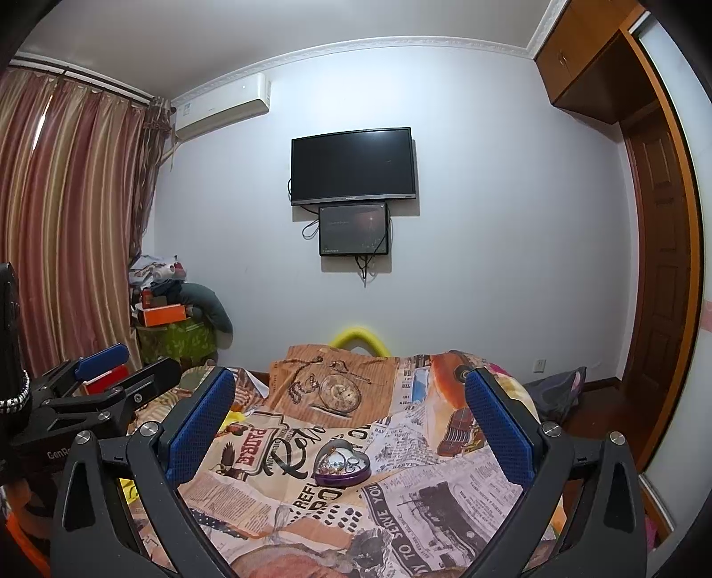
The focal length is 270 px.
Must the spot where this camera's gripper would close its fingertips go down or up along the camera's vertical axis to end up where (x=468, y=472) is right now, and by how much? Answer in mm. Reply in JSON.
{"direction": "down", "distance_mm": 280}

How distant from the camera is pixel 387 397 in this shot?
803mm

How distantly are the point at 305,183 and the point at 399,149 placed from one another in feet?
1.898

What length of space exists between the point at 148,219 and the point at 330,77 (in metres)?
1.820

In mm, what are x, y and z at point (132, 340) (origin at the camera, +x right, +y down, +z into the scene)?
(-1456, 318, 1434)

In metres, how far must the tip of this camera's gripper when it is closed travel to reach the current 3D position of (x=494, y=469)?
0.460

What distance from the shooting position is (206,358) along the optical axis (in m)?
1.736

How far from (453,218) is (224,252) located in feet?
4.905

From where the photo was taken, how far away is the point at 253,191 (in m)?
1.660

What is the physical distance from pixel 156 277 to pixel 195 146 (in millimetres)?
1084

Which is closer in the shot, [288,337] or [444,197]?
[444,197]

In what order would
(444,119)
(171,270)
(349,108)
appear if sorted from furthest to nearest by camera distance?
(171,270), (349,108), (444,119)

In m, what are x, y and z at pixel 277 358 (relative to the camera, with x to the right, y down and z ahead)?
(-0.472, 0.433, 1.783)

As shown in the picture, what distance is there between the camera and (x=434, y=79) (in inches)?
51.48

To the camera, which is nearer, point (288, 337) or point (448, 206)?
point (448, 206)

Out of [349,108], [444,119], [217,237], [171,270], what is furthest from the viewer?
[217,237]

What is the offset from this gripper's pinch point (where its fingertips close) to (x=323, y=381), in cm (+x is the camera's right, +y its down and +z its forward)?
(-7.1, 22.4, 66.4)

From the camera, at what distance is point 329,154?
4.776 feet

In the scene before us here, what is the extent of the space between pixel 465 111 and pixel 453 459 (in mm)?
1773

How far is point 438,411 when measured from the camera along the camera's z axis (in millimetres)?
632

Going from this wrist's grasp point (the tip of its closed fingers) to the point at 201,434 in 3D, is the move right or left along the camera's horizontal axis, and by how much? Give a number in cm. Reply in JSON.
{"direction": "left", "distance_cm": 5.3}

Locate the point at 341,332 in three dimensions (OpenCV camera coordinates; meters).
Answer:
(-0.033, 0.235, 1.663)

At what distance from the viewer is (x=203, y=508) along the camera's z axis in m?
0.295

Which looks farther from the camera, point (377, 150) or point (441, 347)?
point (441, 347)

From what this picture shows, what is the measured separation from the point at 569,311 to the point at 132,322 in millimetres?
2890

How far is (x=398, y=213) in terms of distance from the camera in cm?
150.0

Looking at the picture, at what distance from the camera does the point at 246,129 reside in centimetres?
161.0
